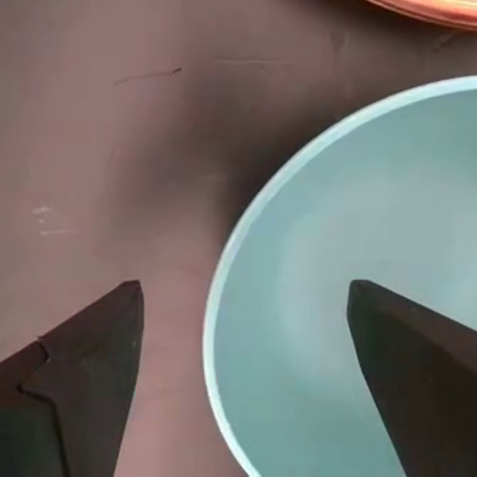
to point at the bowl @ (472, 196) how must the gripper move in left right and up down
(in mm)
Right: 98 mm / up: 2 mm.
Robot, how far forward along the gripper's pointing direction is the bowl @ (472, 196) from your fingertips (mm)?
85 mm.
